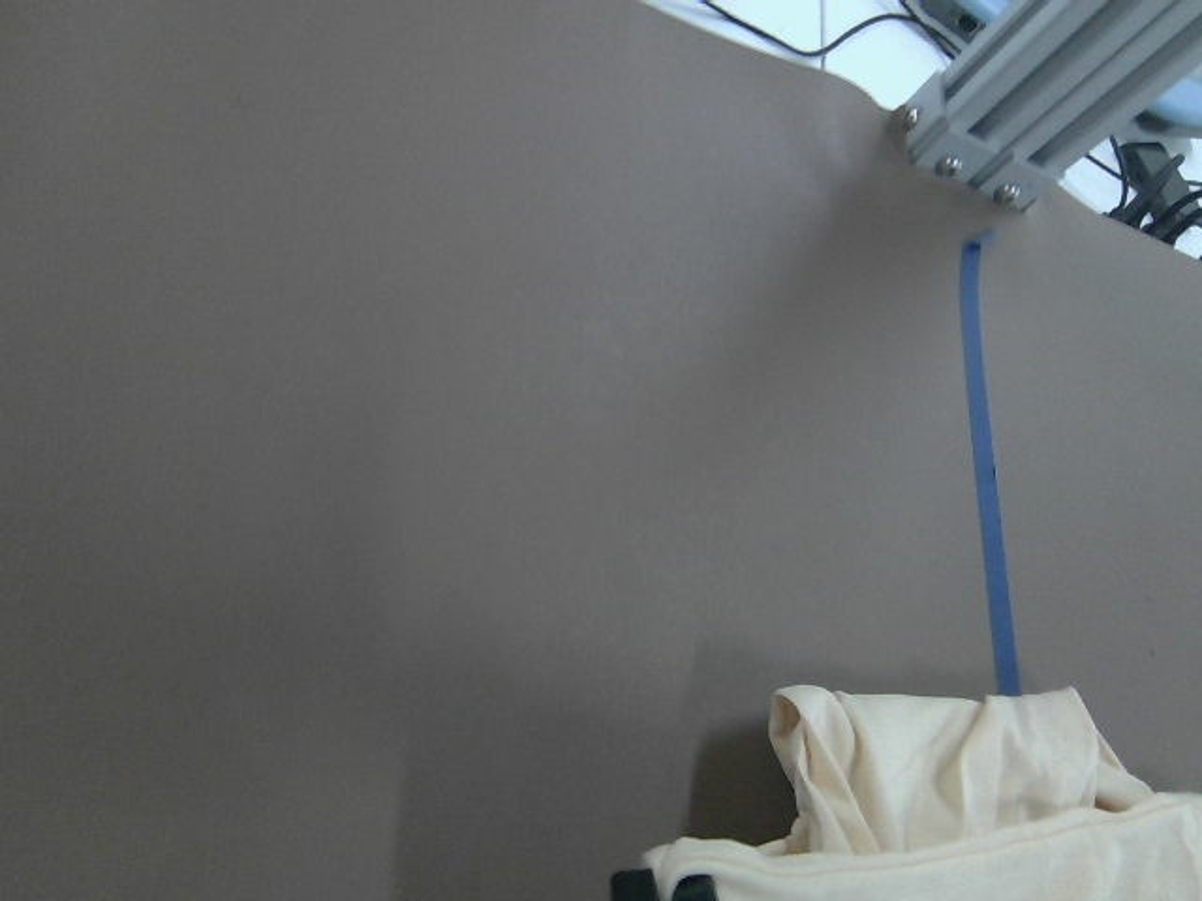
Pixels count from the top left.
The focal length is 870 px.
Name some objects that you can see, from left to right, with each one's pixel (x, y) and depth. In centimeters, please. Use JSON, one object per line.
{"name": "blue tape strip", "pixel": [1005, 652], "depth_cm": 29.5}
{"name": "aluminum profile beam", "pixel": [1047, 81], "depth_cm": 31.1}

